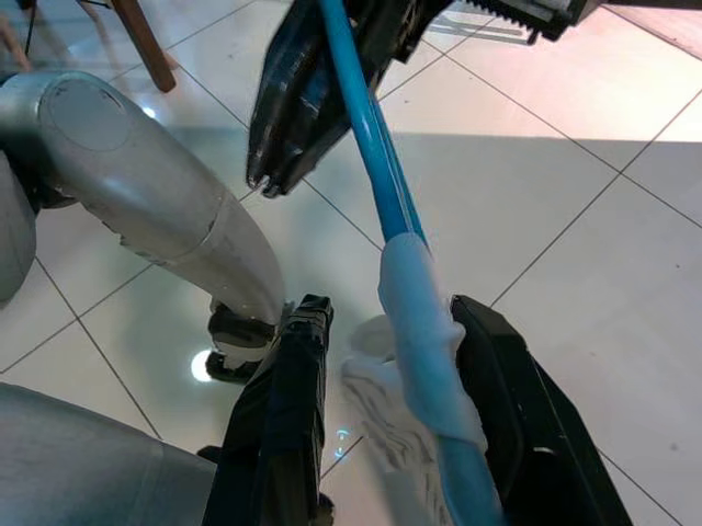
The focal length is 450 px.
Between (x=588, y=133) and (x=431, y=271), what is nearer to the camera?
(x=431, y=271)

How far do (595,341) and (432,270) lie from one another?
848 mm

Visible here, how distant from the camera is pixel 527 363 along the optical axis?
0.07 meters

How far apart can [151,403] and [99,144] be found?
604 millimetres

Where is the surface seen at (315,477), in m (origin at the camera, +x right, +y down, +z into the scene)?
(-0.006, 0.035, 0.070)

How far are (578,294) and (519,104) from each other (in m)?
0.47

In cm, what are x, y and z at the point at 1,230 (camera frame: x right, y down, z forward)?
(-18.8, -1.5, 23.8)

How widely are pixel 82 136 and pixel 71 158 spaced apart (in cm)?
1.6

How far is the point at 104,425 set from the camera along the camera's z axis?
0.941 ft

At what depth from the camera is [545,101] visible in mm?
1029

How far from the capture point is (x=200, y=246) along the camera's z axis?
1.189 ft

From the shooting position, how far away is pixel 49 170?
280 millimetres

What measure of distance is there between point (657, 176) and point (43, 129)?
42.36 inches

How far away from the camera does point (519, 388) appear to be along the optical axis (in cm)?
7.0

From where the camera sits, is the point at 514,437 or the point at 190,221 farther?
the point at 190,221

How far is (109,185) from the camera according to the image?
11.69 inches

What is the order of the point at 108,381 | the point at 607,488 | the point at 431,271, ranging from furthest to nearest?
the point at 108,381 → the point at 431,271 → the point at 607,488

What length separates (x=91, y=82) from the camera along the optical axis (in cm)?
28.7

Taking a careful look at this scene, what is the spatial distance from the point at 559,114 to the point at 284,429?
112.2cm

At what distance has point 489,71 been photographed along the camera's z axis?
1075mm

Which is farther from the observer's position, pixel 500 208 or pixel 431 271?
pixel 500 208

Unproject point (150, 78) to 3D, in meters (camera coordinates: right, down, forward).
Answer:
(-0.497, -0.449, 1.097)

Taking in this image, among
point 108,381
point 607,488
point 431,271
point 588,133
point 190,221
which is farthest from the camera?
point 588,133
